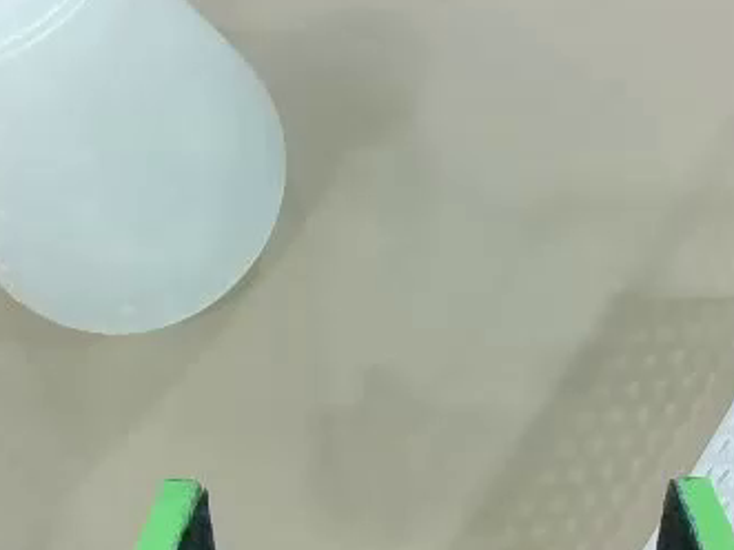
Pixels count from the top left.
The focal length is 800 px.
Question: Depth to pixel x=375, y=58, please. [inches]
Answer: 10.9

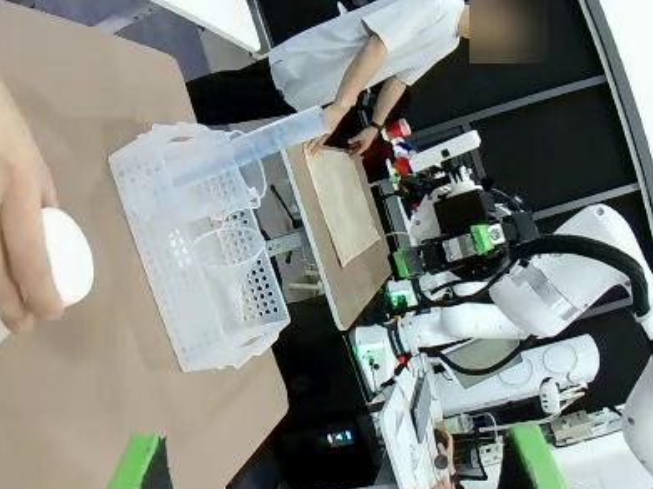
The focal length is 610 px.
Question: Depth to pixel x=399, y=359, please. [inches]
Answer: 74.6

